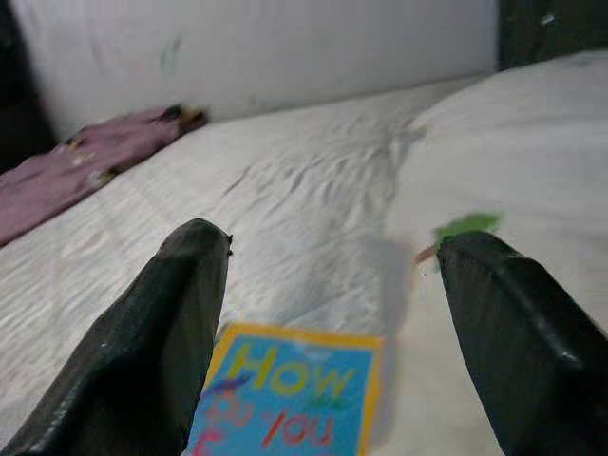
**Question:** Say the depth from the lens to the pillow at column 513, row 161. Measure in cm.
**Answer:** about 24.1 cm

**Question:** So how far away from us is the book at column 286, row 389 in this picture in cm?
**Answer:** about 31.8 cm

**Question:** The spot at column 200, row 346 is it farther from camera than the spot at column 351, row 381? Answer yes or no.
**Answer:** no

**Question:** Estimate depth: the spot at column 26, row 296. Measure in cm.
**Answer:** about 57.8 cm

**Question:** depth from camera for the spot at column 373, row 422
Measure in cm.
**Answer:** about 28.0 cm

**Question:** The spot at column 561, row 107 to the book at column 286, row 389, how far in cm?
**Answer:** about 29.4 cm

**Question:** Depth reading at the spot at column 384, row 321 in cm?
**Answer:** about 37.5 cm

